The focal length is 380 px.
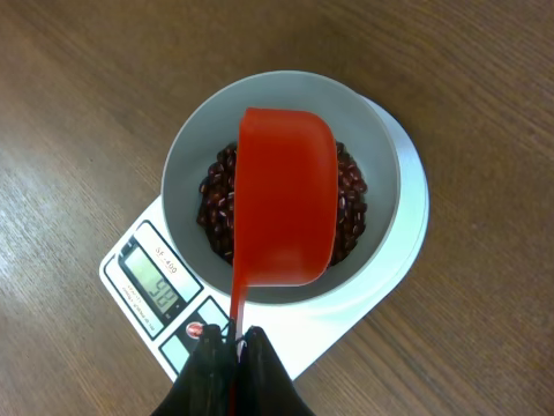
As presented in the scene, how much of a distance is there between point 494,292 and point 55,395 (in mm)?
322

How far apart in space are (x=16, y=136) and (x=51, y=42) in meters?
0.100

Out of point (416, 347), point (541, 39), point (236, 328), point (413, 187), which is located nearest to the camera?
point (236, 328)

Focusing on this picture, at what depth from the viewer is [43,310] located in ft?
0.960

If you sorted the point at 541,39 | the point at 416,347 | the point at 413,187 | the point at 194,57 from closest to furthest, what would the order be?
the point at 413,187 → the point at 416,347 → the point at 541,39 → the point at 194,57

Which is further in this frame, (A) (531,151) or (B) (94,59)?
(B) (94,59)

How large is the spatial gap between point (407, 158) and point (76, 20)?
0.333 meters

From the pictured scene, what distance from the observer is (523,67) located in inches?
10.30

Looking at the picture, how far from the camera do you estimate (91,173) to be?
0.308 meters

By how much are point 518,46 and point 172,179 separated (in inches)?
9.64

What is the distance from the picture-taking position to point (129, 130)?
1.012ft

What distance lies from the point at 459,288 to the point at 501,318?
27 mm

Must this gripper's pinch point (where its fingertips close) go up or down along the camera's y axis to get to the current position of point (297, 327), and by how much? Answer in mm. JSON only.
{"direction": "down", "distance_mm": 39}

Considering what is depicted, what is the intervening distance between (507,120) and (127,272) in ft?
0.914

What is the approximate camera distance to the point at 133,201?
0.295 m

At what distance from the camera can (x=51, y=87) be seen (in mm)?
334

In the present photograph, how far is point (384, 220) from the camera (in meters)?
0.184

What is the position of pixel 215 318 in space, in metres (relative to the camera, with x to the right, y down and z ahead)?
(-0.041, 0.073, 0.245)

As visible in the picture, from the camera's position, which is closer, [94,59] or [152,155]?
[152,155]

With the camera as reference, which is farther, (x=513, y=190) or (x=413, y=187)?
(x=513, y=190)

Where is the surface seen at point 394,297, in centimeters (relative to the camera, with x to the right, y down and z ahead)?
(7.4, 5.7, 24.8)

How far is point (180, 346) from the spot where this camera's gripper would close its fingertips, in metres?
0.175

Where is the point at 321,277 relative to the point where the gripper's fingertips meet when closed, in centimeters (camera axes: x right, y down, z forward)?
(3.3, 0.2, 10.9)

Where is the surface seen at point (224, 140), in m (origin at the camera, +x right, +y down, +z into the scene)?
(-0.032, -0.041, 0.225)

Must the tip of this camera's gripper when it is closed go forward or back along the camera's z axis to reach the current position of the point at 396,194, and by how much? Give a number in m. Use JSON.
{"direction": "forward", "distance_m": 0.081}

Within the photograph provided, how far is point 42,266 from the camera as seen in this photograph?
30.0cm

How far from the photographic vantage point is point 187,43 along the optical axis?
0.314 metres
